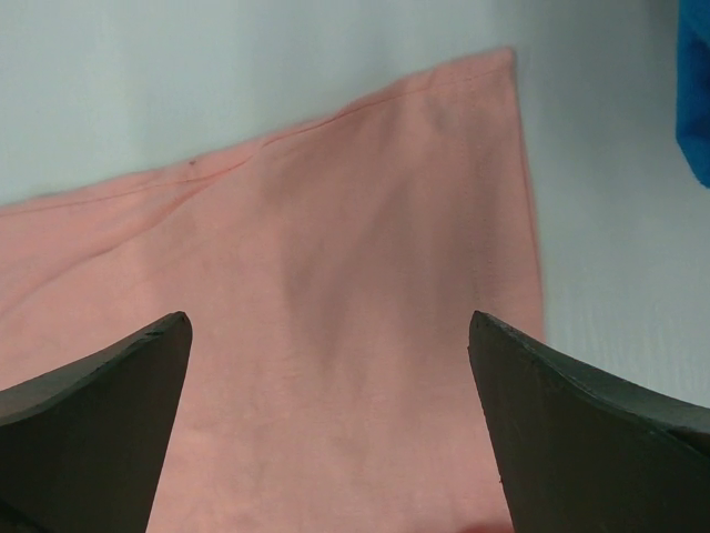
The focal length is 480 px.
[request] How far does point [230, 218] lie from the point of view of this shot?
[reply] Around 21.0 cm.
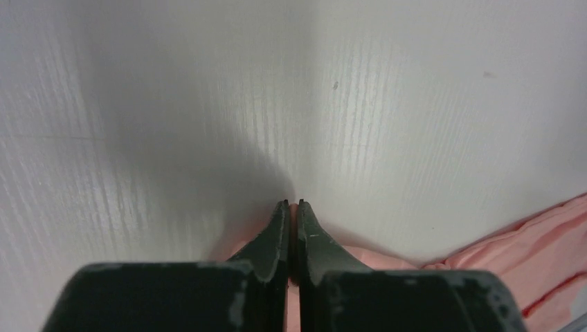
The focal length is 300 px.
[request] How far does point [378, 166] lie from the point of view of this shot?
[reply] Around 16.9 cm.
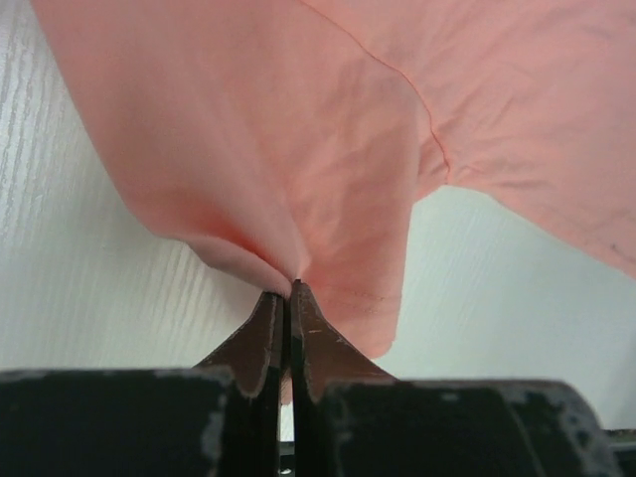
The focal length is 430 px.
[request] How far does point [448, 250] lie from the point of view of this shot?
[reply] Around 24.2 cm.
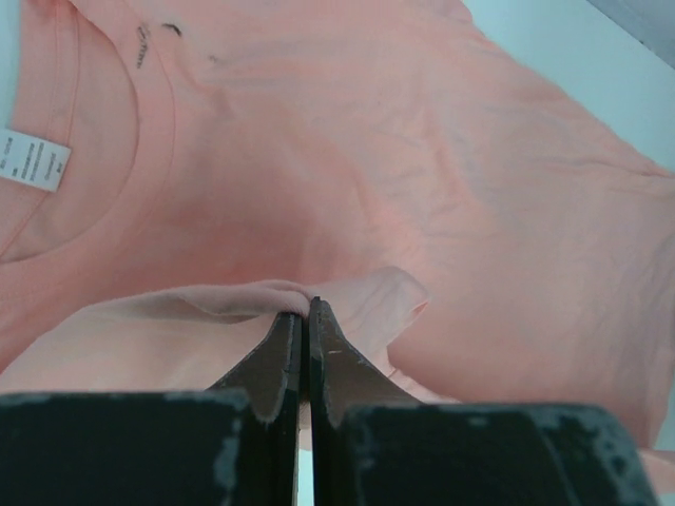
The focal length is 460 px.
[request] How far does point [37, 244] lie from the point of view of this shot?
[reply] Around 23.7 cm.
